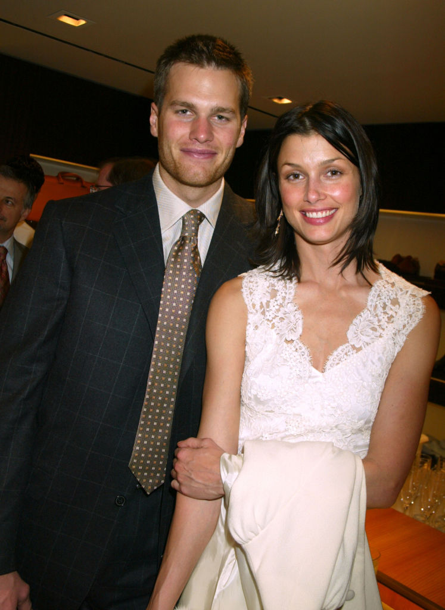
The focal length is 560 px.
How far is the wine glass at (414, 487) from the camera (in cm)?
247.3
